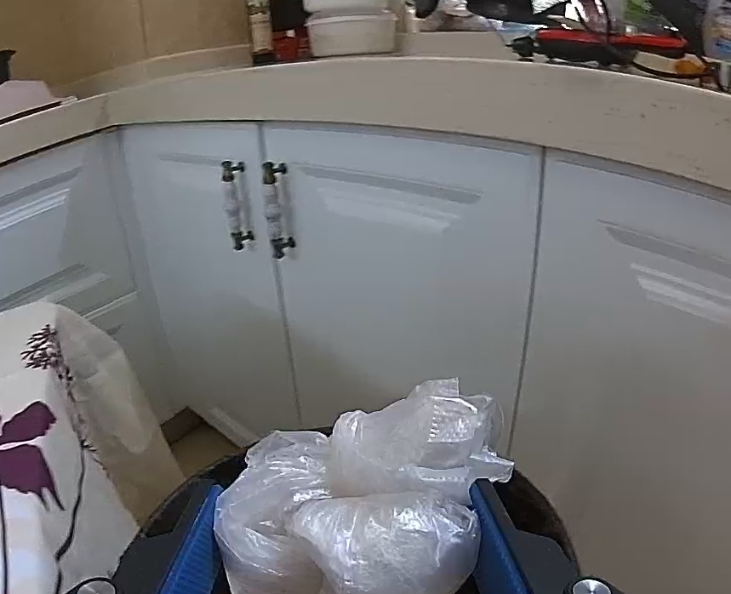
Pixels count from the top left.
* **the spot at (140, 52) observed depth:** 89.1 cm
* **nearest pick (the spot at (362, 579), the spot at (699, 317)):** the spot at (362, 579)
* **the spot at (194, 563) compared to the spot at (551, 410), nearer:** the spot at (194, 563)
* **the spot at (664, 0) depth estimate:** 67.1 cm
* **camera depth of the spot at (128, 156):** 83.8 cm
